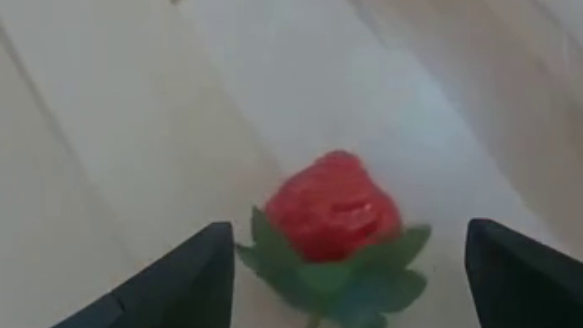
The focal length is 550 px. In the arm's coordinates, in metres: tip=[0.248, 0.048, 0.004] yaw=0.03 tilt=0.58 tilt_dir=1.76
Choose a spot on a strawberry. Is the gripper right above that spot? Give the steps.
Strawberry: pixel (332, 206)
Where the gripper would land: (354, 240)
Offset right in the image ≈ -0.005 m
Offset up in the image ≈ 0.007 m
Image right, in the arm's axes = (cos(yaw), sin(yaw)) = (cos(0.03), sin(0.03)) = (1.000, 0.030)
Image up, in the arm's axes = (-sin(yaw), cos(yaw)) = (-0.030, 1.000)
Move = offset right · image right + offset up · image up = -0.005 · (1.000, 0.030) + 0.007 · (-0.030, 1.000) = (-0.005, 0.007) m
Target = tip + move = (0.248, 0.048) + (-0.005, 0.007) = (0.243, 0.055) m
Distance to move = √((-0.005)² + 0.007²) = 0.009 m
Lined up (within 0.02 m)? 0.009 < 0.02, so yes
